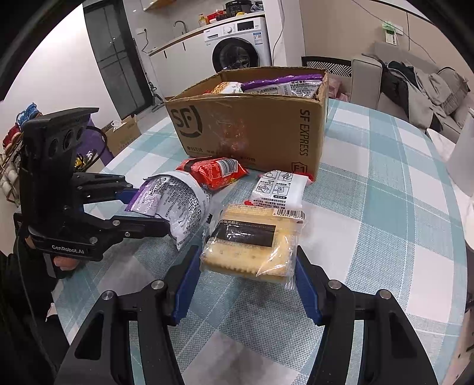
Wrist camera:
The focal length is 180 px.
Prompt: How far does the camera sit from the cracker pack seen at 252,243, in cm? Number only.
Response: 11.5

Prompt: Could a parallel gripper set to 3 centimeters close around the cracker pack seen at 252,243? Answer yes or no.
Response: no

